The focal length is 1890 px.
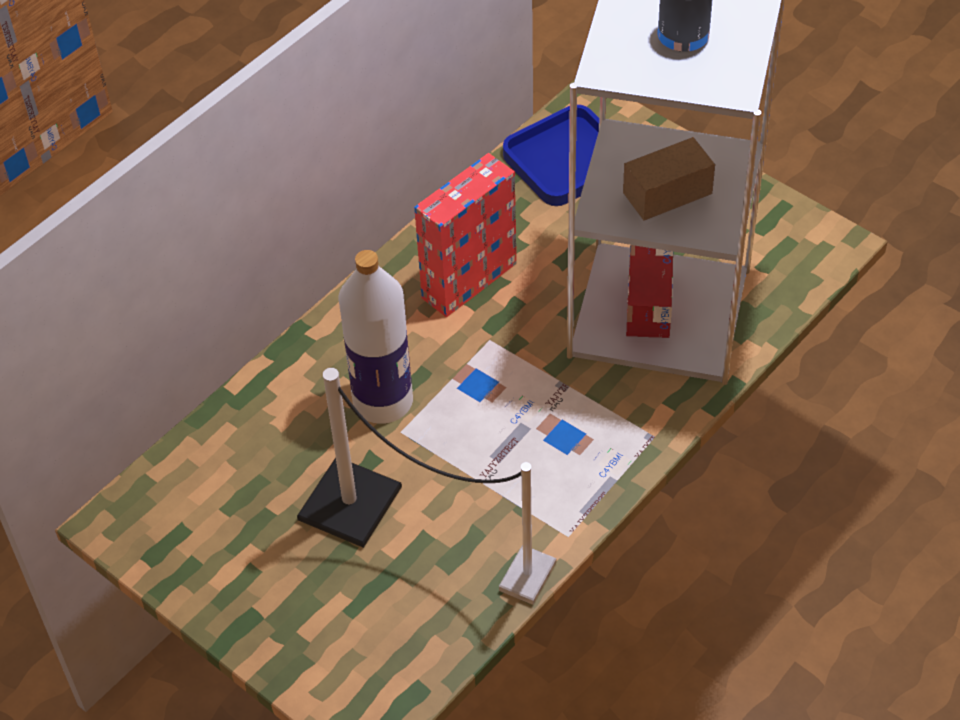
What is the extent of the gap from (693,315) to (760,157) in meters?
0.28

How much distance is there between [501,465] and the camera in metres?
2.66

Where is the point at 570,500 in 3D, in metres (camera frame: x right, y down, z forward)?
(0.126, 0.195, 2.623)

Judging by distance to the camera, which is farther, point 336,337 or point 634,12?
point 336,337

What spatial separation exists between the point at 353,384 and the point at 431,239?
23.9 centimetres

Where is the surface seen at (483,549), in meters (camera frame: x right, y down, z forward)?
(0.005, 0.259, 2.578)

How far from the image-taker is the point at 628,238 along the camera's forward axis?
2547 millimetres

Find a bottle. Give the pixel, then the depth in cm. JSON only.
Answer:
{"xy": [376, 341], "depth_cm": 256.5}

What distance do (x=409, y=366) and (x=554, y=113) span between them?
1.979 ft

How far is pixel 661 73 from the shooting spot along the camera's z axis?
7.736ft

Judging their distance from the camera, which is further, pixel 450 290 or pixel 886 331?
pixel 886 331

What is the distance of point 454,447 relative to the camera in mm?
2684

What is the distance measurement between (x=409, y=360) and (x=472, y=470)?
0.588 feet

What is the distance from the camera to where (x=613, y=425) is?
8.857 ft

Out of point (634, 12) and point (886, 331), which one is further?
point (886, 331)

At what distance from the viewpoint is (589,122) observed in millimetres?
3068

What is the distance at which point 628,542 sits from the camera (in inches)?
132.64

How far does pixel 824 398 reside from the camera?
139.87 inches
